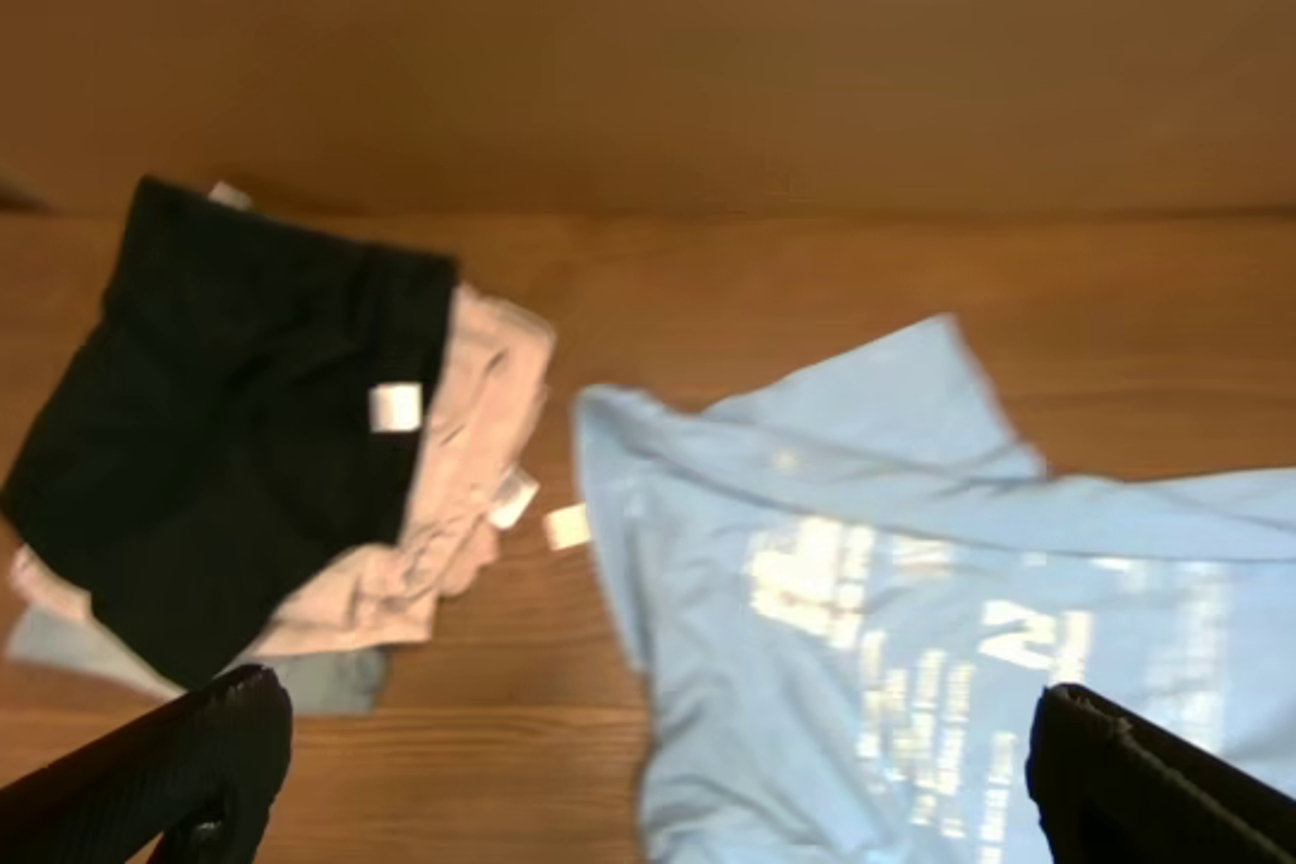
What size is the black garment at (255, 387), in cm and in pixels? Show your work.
True size ~ 25.9 cm
Edges: (135, 651), (325, 236)
Apparent size = sqrt((325 - 135)**2 + (651 - 236)**2) = 456 px
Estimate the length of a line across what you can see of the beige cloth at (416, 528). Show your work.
True size ~ 24.4 cm
Edges: (347, 649), (537, 318)
Apparent size = sqrt((537 - 347)**2 + (649 - 318)**2) = 382 px
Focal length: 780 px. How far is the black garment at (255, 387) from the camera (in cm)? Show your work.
Depth = focal length * true size / apparent size = 780 * 25.9 / 456 = 44.3 cm
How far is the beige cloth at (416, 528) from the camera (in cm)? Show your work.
Depth = focal length * true size / apparent size = 780 * 24.4 / 382 = 49.8 cm
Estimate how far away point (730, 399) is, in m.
0.572
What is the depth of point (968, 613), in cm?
52.5
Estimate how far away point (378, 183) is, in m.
0.580
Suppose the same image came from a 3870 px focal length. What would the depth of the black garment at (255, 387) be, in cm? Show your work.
Depth = focal length * true size / apparent size = 3870 * 25.9 / 456 = 219.8 cm
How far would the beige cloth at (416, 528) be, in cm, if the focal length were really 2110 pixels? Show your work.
Depth = focal length * true size / apparent size = 2110 * 24.4 / 382 = 134.8 cm
